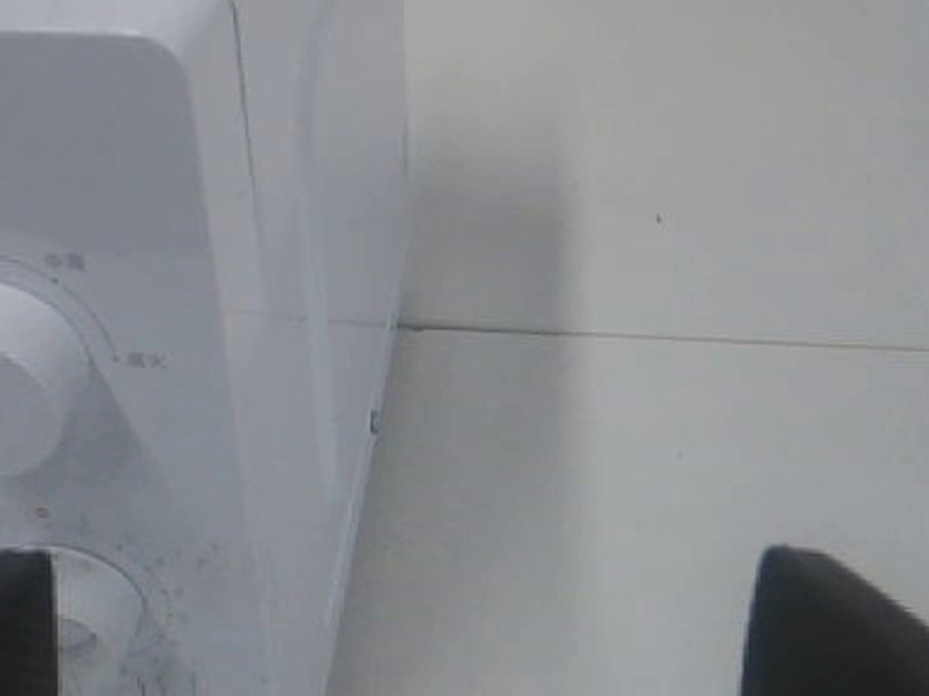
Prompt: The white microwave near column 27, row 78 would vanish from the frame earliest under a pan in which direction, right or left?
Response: right

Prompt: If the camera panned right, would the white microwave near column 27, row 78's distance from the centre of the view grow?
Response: yes

